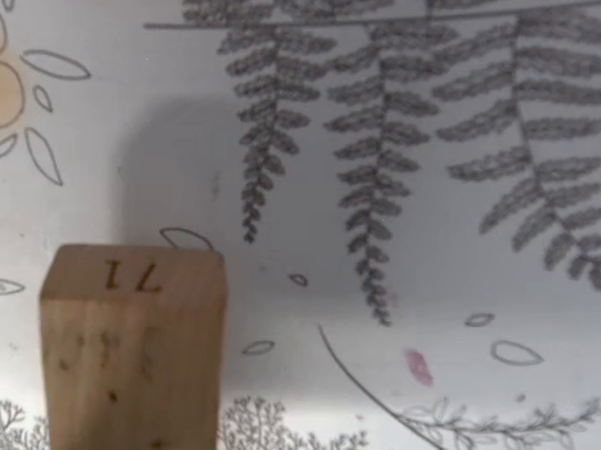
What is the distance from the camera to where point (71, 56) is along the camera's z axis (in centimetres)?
8.4

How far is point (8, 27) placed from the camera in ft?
0.26

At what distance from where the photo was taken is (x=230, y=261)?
10.1 centimetres

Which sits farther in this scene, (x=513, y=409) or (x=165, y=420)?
(x=513, y=409)

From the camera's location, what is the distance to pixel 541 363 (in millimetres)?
118

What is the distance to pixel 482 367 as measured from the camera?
11.7 cm

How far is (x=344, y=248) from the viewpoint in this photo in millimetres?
104

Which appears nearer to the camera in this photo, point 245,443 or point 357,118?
point 357,118

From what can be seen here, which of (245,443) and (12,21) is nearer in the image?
(12,21)

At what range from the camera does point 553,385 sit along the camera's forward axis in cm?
12.0

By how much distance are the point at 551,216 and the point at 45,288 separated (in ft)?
0.26

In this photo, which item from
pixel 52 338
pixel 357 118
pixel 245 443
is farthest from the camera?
pixel 245 443

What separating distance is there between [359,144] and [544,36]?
0.03 m

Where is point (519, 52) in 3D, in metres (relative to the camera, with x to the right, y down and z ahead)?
(0.030, -0.024, 0.096)

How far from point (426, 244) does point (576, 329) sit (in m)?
0.03

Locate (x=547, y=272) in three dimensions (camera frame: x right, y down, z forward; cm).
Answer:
(3.8, 0.7, 11.1)

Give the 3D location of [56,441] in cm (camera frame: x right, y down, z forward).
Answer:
(-3.5, 2.9, 7.7)

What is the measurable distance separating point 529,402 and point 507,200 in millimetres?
38

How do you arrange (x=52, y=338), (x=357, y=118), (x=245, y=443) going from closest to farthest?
(x=52, y=338), (x=357, y=118), (x=245, y=443)

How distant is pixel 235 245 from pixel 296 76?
28 mm

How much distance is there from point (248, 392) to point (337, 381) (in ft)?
0.05

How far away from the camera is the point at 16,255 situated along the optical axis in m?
0.10

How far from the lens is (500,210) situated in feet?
0.34
